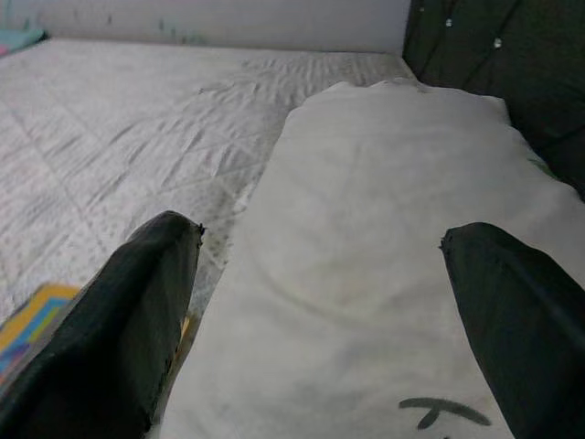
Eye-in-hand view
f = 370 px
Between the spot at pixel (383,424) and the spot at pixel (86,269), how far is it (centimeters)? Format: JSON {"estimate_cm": 37}
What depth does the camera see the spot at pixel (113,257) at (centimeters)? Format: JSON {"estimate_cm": 7}
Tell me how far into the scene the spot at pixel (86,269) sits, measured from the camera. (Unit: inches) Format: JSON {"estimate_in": 16}
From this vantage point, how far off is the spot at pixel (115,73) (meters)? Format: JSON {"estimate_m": 1.01}
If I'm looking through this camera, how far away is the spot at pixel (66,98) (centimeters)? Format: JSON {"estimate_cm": 85}
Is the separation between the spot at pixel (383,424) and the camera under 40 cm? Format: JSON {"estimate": true}
